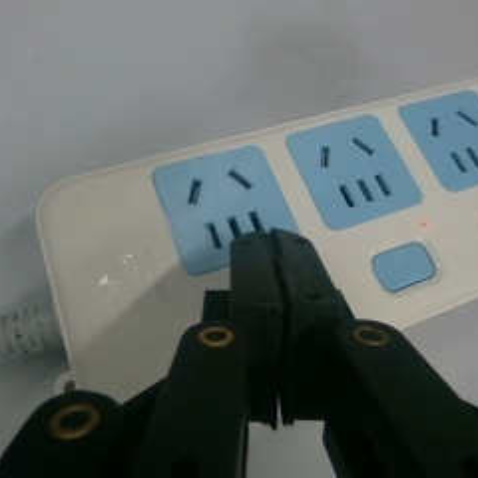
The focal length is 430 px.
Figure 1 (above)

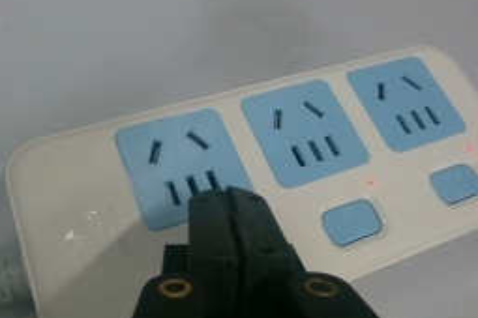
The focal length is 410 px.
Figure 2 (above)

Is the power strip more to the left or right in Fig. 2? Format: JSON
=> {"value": "right"}
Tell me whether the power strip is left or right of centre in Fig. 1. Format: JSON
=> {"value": "right"}
